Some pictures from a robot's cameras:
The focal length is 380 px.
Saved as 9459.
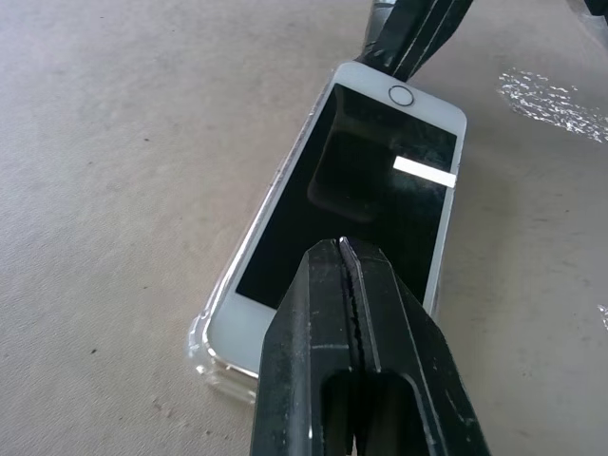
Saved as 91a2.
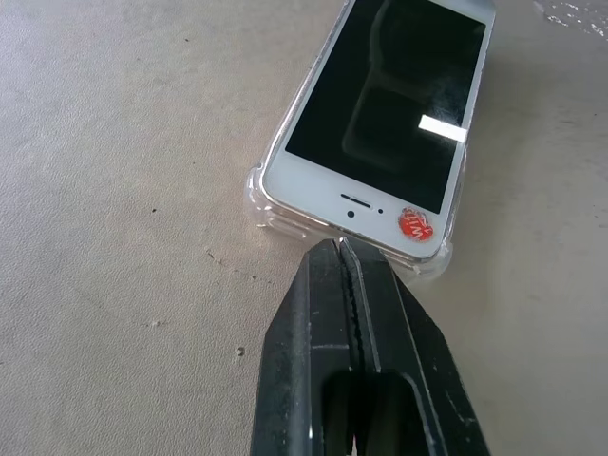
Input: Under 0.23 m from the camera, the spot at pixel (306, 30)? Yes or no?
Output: Yes
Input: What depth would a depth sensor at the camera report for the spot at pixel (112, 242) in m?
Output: The spot at pixel (112, 242) sits about 0.101 m away.
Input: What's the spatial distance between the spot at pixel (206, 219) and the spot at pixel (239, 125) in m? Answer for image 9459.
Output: Estimated: 0.043 m.
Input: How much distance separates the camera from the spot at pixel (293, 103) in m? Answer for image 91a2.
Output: It's 0.131 m away.
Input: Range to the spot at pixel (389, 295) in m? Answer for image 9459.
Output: It's roughly 0.067 m from the lens.
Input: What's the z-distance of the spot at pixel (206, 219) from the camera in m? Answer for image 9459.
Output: Depth: 0.117 m.
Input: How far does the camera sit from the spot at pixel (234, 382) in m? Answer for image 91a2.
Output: It's about 0.092 m away.
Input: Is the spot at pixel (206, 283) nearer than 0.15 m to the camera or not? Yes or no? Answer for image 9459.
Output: Yes
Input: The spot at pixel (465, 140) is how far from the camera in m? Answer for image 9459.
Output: That's 0.164 m.
